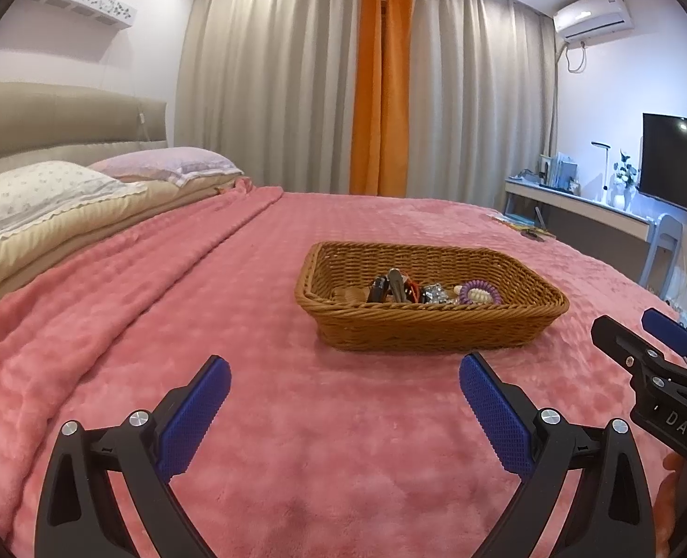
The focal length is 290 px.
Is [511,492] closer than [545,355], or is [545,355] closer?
[511,492]

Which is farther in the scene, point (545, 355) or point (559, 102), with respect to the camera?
point (559, 102)

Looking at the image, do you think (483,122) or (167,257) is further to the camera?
(483,122)

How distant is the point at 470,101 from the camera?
1737 millimetres

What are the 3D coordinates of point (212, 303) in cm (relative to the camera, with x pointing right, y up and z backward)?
(-16.2, -3.0, -33.0)

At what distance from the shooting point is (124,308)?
0.271 metres

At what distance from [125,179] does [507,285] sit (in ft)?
3.295

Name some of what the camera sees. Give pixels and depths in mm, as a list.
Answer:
- woven brown wicker basket (432, 330): 248 mm
- pink fleece bedspread (168, 322): 279 mm

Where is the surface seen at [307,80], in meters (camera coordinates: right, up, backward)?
(-0.251, 1.376, -1.645)

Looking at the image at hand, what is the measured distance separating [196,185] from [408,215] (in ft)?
2.395

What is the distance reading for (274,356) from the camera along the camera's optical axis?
9.87 inches

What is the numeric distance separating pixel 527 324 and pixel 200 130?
228.5 centimetres

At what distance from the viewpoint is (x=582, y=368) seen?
8.74 inches

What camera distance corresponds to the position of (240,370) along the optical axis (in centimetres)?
22.8

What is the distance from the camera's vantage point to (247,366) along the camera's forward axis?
235 mm

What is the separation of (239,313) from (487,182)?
2216 mm

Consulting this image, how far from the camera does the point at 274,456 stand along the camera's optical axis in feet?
0.507

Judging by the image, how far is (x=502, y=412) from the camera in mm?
71
